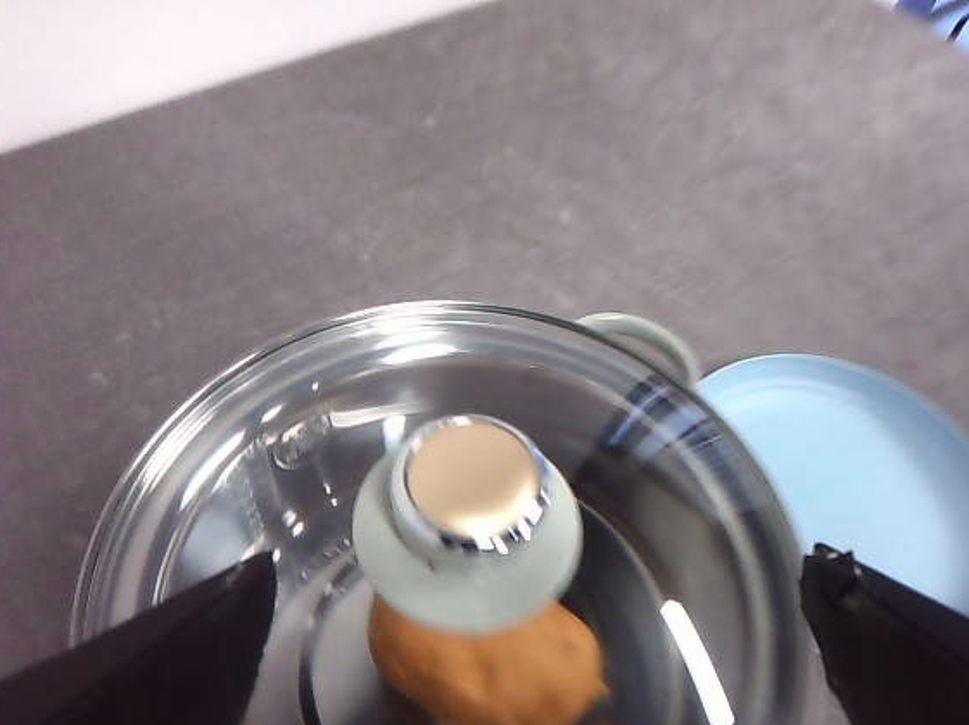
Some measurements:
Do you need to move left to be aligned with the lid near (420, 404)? yes
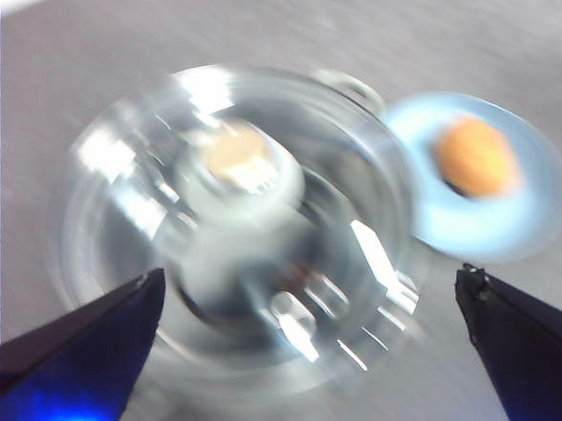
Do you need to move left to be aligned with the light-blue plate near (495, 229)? no
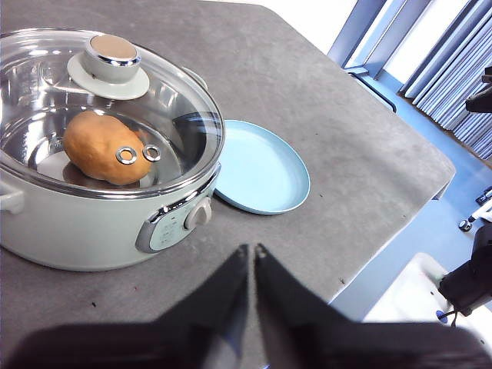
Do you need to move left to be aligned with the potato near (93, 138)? yes
